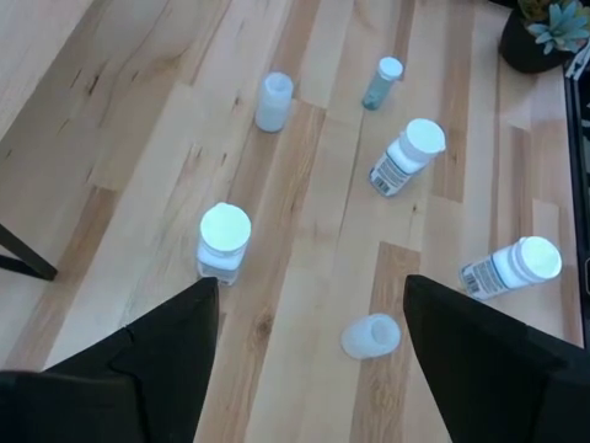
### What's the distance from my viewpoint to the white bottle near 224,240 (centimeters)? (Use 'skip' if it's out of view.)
29.8 centimetres.

